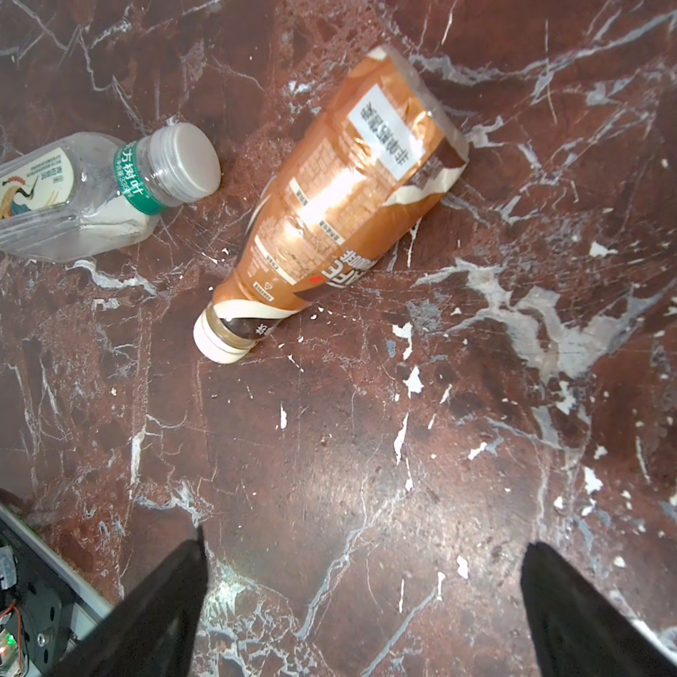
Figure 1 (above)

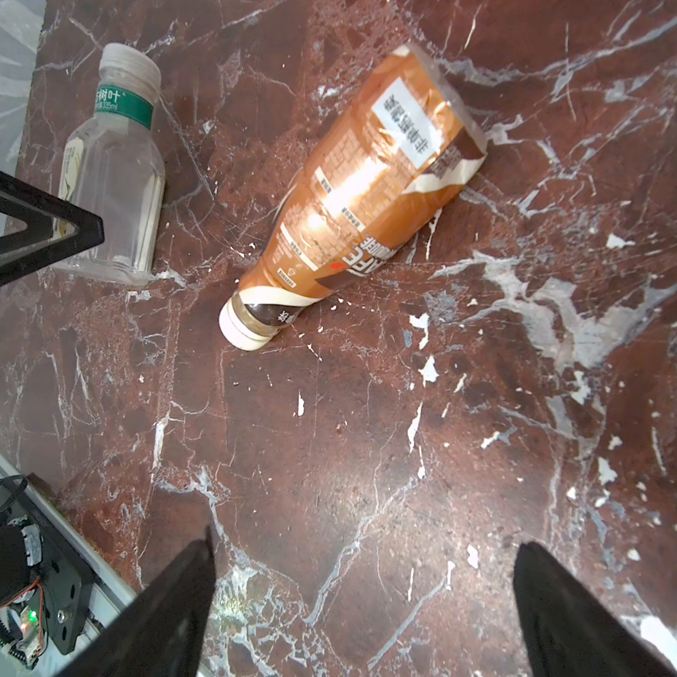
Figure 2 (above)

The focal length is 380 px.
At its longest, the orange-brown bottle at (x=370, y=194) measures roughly 16.4 centimeters.
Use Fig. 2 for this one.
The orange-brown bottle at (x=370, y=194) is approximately 5.4 centimeters in width.
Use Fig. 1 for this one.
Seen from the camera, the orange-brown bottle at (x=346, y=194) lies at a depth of 14.2 centimeters.
